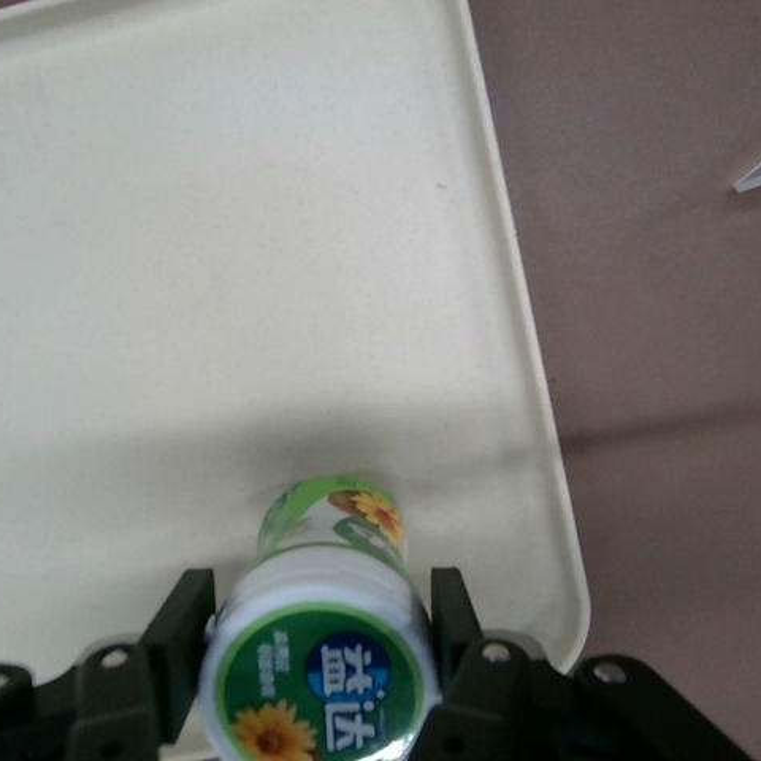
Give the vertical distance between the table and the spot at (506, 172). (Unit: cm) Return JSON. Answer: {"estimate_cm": 0.0}
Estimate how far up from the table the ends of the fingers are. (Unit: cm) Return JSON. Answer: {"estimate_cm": 6.8}
